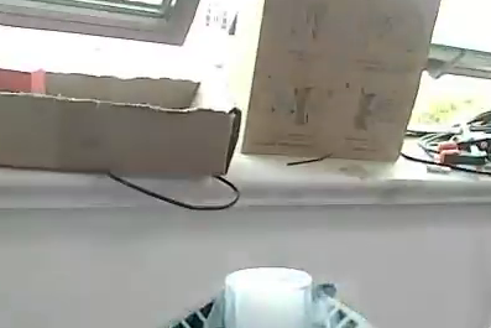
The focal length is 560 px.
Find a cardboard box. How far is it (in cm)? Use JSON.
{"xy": [335, 32], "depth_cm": 50.1}
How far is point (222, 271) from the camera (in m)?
0.515
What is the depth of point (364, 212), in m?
0.555
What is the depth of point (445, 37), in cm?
108.2
